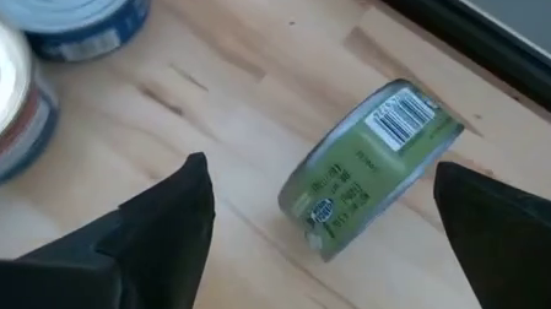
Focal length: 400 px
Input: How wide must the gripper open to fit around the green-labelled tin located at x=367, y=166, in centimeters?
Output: Just about 3.4 cm.
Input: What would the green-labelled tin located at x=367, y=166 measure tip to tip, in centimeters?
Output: It measures roughly 7.1 cm.
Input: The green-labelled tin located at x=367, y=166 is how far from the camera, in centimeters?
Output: 14.4 cm from the camera.
